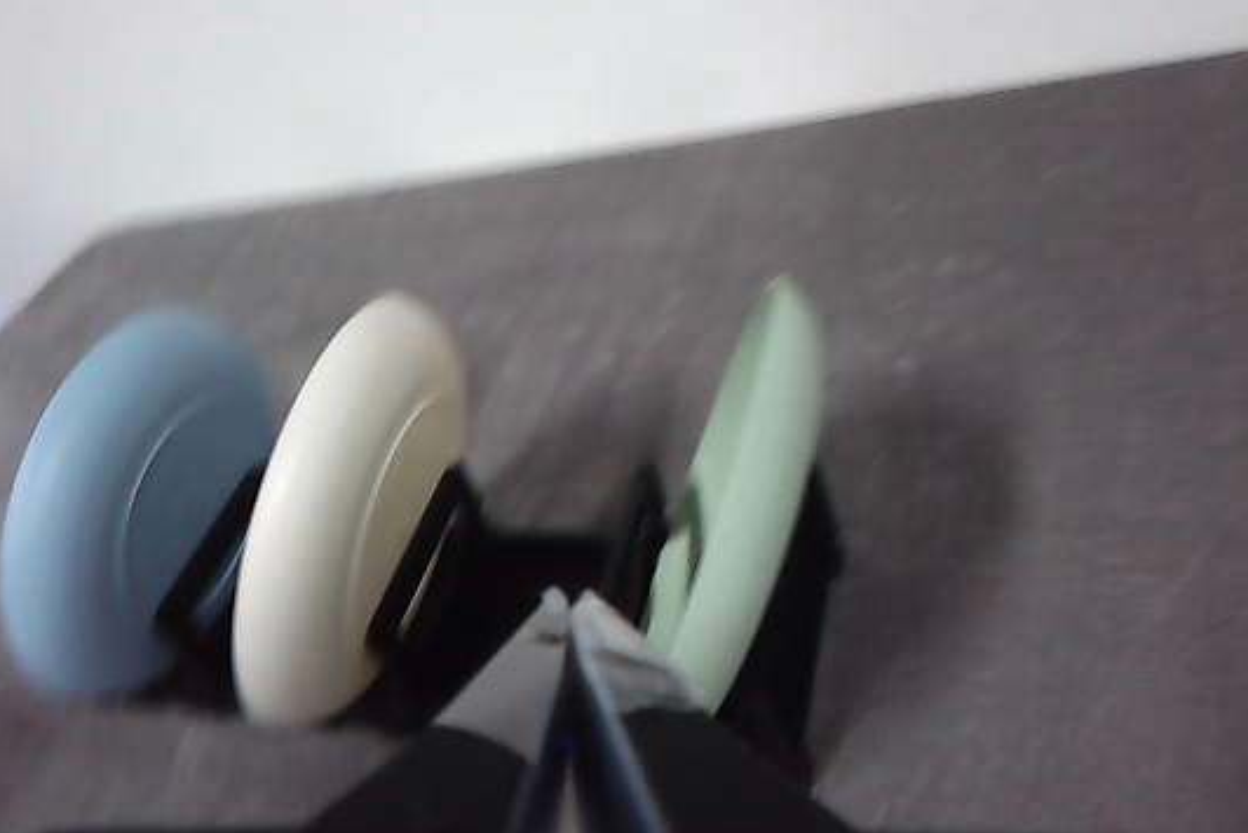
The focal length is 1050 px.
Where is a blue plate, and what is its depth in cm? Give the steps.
Location: (120, 498)
Endpoints: (42, 688), (207, 315)
Apparent size = √((207 - 42)² + (688 - 315)²) = 408 px
Actual size ≈ 18.4 cm
Depth = focal length × actual size / apparent size = 1050 × 18.4 / 408 = 47.4 cm
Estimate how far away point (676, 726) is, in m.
0.097
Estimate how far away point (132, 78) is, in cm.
95.7
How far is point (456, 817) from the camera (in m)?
0.080
